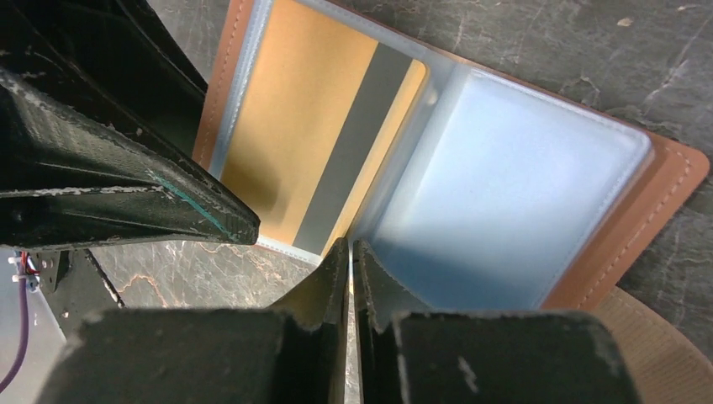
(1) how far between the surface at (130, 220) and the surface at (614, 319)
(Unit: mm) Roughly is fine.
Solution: Straight line: 160 mm.
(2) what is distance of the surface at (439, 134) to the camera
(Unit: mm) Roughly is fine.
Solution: 127 mm or so.
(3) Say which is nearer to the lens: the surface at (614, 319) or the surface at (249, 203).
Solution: The surface at (614, 319), it seems.
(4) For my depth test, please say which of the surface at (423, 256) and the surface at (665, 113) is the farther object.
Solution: The surface at (423, 256).
